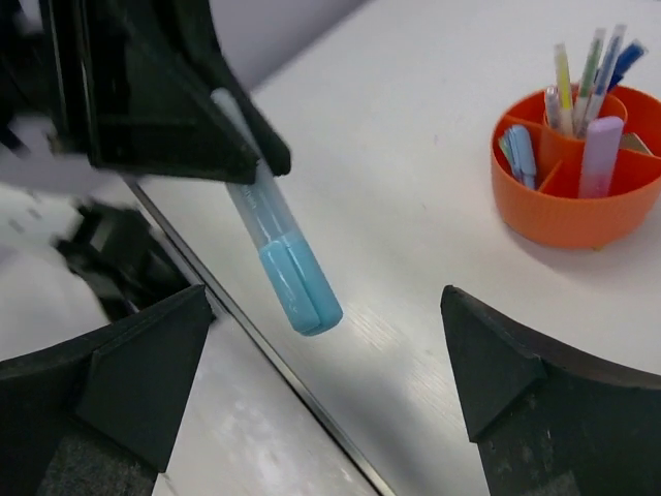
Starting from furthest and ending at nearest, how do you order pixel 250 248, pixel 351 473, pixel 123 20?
pixel 250 248
pixel 351 473
pixel 123 20

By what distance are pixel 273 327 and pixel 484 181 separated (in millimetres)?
300

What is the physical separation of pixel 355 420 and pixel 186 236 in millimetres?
366

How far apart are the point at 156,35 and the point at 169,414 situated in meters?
0.156

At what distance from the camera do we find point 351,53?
723 millimetres

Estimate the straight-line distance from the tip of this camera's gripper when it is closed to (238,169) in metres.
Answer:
0.066

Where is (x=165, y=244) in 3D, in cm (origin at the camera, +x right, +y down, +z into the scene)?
(-25.3, -0.1, 58.7)

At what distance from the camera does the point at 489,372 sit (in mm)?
102

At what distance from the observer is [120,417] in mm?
91

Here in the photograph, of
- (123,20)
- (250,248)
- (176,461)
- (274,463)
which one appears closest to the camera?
(123,20)

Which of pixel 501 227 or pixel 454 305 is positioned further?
pixel 501 227

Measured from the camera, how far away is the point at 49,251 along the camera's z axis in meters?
0.402

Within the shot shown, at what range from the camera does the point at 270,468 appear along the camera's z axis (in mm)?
371

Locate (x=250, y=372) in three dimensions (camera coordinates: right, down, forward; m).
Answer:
(-0.095, 0.135, 0.430)

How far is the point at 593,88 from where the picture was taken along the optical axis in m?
0.341

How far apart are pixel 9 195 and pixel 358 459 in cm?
41.7

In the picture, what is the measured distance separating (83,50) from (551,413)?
21.8 centimetres

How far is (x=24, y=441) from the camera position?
64 mm

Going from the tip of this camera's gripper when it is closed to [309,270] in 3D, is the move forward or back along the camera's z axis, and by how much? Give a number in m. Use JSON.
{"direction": "forward", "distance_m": 0.023}

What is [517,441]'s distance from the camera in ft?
0.280

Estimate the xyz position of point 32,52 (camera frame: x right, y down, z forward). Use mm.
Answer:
(-163, -102, 213)

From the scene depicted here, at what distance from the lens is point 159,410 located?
11.0cm

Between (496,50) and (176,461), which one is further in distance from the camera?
(496,50)

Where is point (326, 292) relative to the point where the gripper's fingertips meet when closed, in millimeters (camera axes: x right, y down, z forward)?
(0, 1, 25)

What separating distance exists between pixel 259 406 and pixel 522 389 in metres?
0.369

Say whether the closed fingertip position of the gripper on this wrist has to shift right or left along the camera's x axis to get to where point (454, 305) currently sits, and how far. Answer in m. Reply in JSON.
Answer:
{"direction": "right", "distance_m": 0.043}
